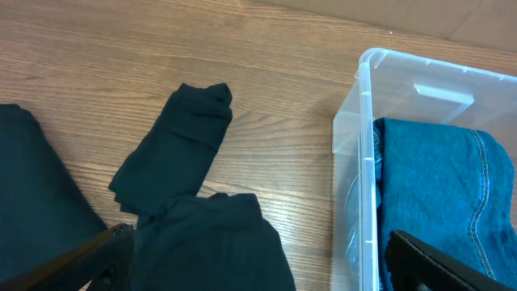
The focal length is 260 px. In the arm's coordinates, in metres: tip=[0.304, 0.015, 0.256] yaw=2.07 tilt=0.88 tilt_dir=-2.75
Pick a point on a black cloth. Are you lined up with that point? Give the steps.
Black cloth: at (51, 222)
Going straight down, the gripper lands at: (230, 254)
Gap right in the image ≈ -0.196 m
Gap up in the image ≈ 0.028 m
Image right, in the arm's axes = (cos(yaw), sin(yaw)) = (cos(2.07), sin(2.07)) = (-0.479, 0.878)
Image up, in the arm's axes = (-sin(yaw), cos(yaw)) = (-0.878, -0.479)
Move = gap right · image right + gap up · image up = -0.196 · (-0.479, 0.878) + 0.028 · (-0.878, -0.479) = (0.069, -0.186) m
Goal = tip + move = (0.304, 0.015) + (0.069, -0.186) = (0.373, -0.171) m
Length of the move = √(0.069² + (-0.186)²) = 0.198 m
Lined up (within 0.02 m)? 0.198 ≥ 0.02, so no
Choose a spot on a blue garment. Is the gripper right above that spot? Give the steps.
Blue garment: at (446, 182)
Going straight down, the gripper lands at: (230, 254)
Gap right in the image ≈ 0.274 m
Gap up in the image ≈ 0.090 m
Image right, in the arm's axes = (cos(yaw), sin(yaw)) = (cos(2.07), sin(2.07)) = (-0.479, 0.878)
Image up, in the arm's axes = (-sin(yaw), cos(yaw)) = (-0.878, -0.479)
Move = gap right · image right + gap up · image up = 0.274 · (-0.479, 0.878) + 0.090 · (-0.878, -0.479) = (-0.210, 0.197) m
Goal = tip + move = (0.304, 0.015) + (-0.210, 0.197) = (0.094, 0.212) m
Length of the move = √((-0.210)² + 0.197²) = 0.288 m
Lined up (within 0.02 m)? 0.288 ≥ 0.02, so no
